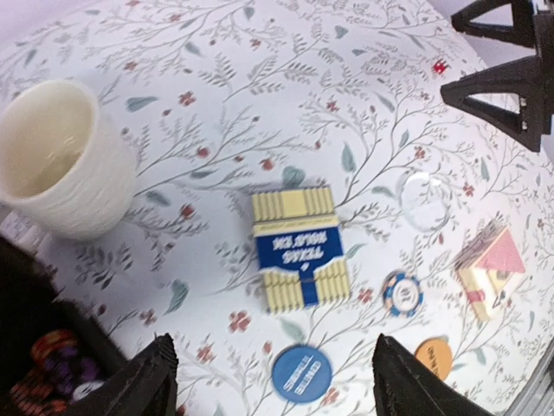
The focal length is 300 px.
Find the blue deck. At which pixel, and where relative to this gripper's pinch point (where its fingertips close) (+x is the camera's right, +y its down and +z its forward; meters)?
(299, 247), offset (0.018, -0.020, 0.118)

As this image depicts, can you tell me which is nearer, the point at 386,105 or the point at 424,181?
the point at 424,181

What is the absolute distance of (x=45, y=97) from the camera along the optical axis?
0.503ft

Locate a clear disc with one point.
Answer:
(427,199)

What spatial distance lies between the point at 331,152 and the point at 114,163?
18.4 cm

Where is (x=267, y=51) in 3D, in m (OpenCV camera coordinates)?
(-0.007, -0.166, 0.293)

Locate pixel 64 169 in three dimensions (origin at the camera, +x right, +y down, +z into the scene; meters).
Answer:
(-0.175, -0.029, 0.202)

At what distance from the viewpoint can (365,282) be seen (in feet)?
0.762

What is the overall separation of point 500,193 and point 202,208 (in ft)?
1.138

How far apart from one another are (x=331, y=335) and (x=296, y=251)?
75 millimetres

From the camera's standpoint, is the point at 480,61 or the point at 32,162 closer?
the point at 32,162

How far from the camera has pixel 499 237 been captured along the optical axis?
251 mm

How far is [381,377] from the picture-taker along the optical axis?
8.4cm

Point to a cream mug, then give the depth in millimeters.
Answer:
(61, 156), 198 millimeters

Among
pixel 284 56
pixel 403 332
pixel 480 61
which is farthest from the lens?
pixel 480 61

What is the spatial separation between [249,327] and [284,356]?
3.5 cm

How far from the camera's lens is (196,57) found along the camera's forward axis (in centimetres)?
27.6

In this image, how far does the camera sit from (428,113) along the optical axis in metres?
0.308

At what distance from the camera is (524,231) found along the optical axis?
0.938 ft

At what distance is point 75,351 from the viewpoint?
0.480 feet
